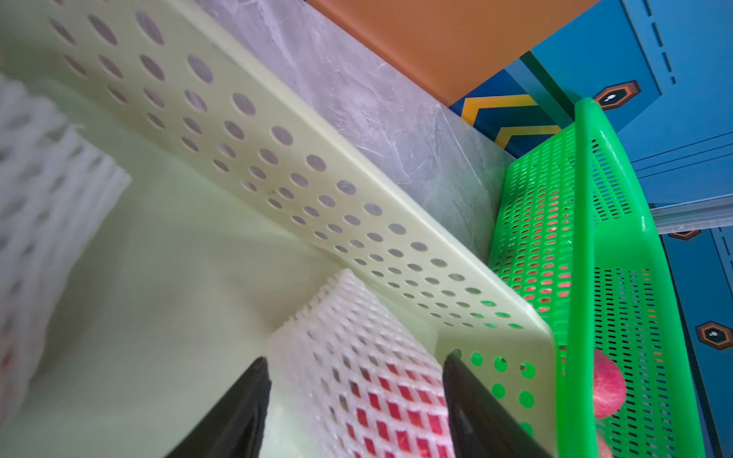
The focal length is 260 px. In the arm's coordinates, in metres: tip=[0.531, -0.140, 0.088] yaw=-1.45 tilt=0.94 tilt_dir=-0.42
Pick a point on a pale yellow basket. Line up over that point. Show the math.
Pale yellow basket: pixel (278, 166)
Where the gripper would land: (323, 358)
Offset right in the image ~ -0.033 m
Offset up in the image ~ 0.074 m
Image right, in the arm's axes = (cos(yaw), sin(yaw)) = (cos(-1.45), sin(-1.45)) = (0.121, -0.993)
Image up, in the arm's axes = (-sin(yaw), cos(yaw)) = (0.993, 0.121)
Move = offset right * image right + offset up * image up = -0.033 * (0.121, -0.993) + 0.074 * (0.993, 0.121) = (0.069, 0.042) m
Target = tip + move = (0.531, -0.140) + (0.069, 0.042) = (0.600, -0.098) m
Length of the move = sqrt(0.069**2 + 0.042**2) = 0.081 m
Already lined up (within 0.02 m)? 0.081 >= 0.02, so no
